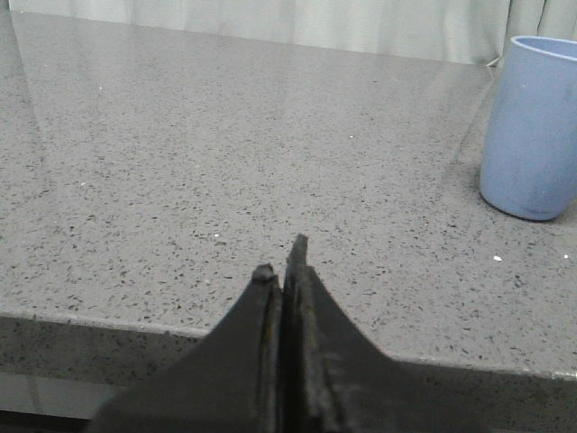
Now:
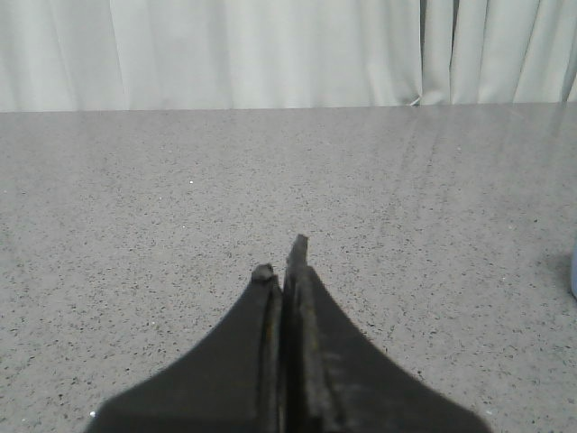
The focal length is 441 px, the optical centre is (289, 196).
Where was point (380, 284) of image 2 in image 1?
[462, 196]
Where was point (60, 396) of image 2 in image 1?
[71, 230]
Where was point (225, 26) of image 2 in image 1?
out of view
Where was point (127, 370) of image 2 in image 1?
[154, 221]
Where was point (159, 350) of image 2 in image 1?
[194, 210]
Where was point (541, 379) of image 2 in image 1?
out of view
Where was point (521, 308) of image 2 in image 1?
out of view
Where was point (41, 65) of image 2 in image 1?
out of view
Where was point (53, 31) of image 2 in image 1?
out of view
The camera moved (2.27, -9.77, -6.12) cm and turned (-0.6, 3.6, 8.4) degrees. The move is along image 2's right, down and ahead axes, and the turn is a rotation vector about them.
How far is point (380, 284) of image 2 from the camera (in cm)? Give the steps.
Match in image 1: (462, 196)
Lens distortion: small
Without the rotation = (462, 196) rotated by (0.6, -3.6, -8.4) degrees = (429, 169)
Disparity in y = 169 - 284 = -115 px
Pixels from centre = 169 - 196 = -27 px
Depth = (focal length * move down - pixels from centre * move ahead) / disparity = (441 * (-9.77) - (-27) * (-6.12)) / (-115) = (-4308.57 - 165.24) / (-115) = -4473.81 / (-115) = 38.9 cm
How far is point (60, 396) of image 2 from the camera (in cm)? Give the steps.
Match in image 1: (71, 230)
Lens distortion: small
Without the rotation = (71, 230) rotated by (0.6, -3.6, -8.4) degrees = (43, 261)
Disparity in y = 261 - 396 = -135 px
Pixels from centre = 261 - 196 = 65 px
Depth = (focal length * move down - pixels from centre * move ahead) / disparity = (441 * (-9.77) - 65 * (-6.12)) / (-135) = (-4308.57 - (-397.8)) / (-135) = -3910.77 / (-135) = 29.0 cm
